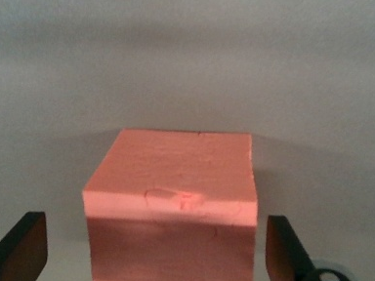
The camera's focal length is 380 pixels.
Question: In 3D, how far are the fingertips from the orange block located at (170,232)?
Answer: Around 4.1 cm to the orange block located at (170,232).

